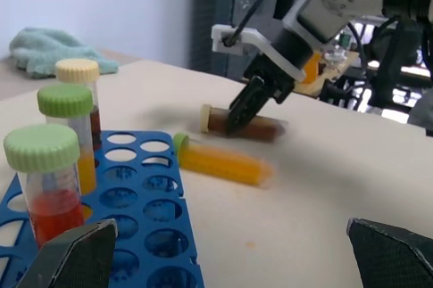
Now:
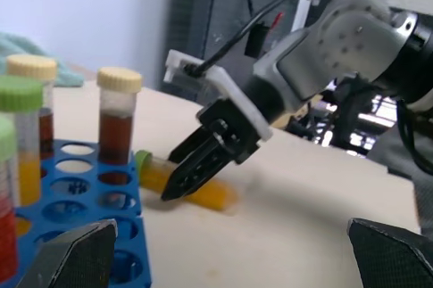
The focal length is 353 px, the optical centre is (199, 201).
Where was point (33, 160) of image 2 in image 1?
[88, 153]
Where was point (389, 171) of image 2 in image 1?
[428, 134]
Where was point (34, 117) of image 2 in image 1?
[86, 116]
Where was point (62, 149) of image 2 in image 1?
[109, 139]
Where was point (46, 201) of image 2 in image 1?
[102, 189]
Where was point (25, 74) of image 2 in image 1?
[73, 78]
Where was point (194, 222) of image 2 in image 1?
[231, 198]
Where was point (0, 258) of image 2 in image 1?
hidden
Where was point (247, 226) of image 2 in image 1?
[281, 199]
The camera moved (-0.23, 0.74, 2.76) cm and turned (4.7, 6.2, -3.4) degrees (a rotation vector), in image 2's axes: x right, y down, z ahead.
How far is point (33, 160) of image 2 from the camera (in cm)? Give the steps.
In image 1: (88, 153)
Lens distortion: small
Without the rotation = (88, 153) rotated by (-4.7, -6.2, 3.4) degrees = (48, 173)
Parallax in x = 48 - 33 = 15 px
Pixels from centre = 48 - 199 = -151 px
Depth = (focal length * move right - pixels from centre * move ahead) / parallax = (353 * (-0.23) - (-151) * 2.76) / 15 = (-81.19 - (-416.76)) / 15 = 335.57 / 15 = 22.4 cm
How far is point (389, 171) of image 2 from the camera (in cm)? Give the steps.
In image 1: (428, 134)
Lens distortion: too large to triangulate
Estimated depth: about 61.6 cm
